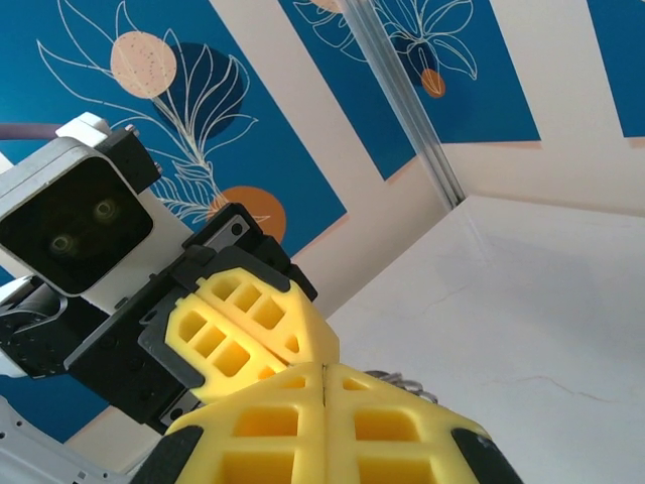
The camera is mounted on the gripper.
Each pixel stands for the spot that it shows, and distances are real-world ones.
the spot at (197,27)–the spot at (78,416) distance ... 73 cm.
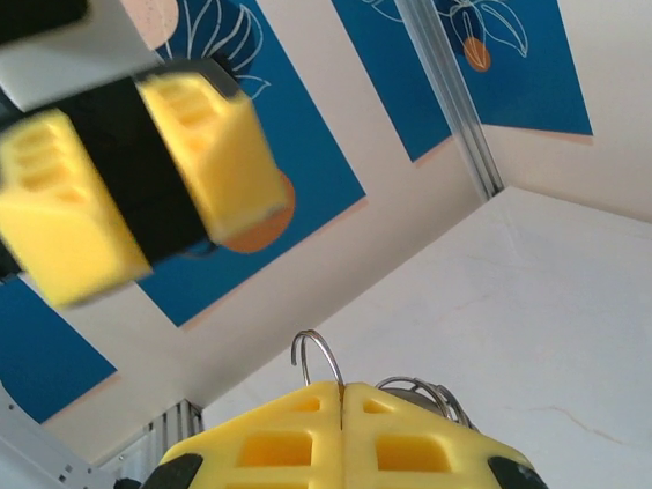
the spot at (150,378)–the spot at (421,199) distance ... 60 cm.
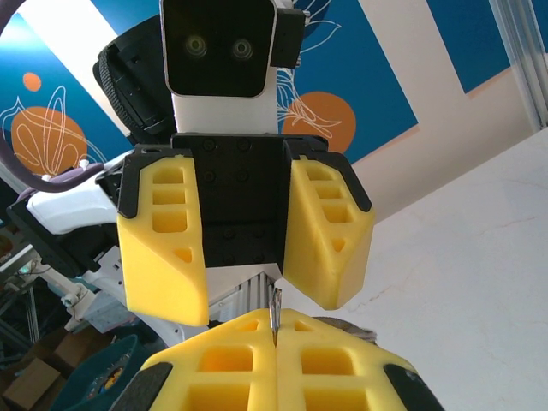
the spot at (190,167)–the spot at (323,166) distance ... 5 cm.
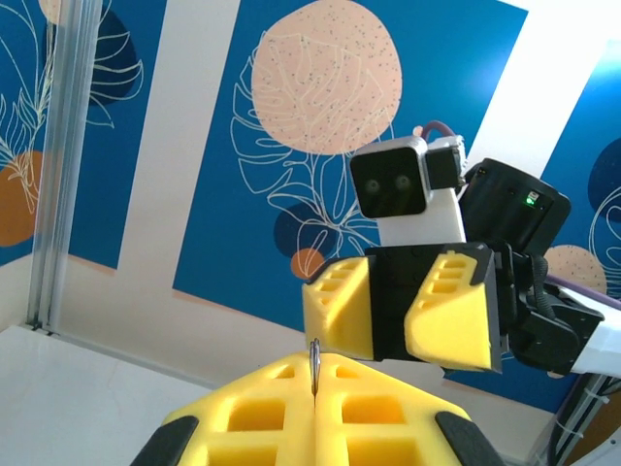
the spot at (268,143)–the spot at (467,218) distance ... 43 cm.
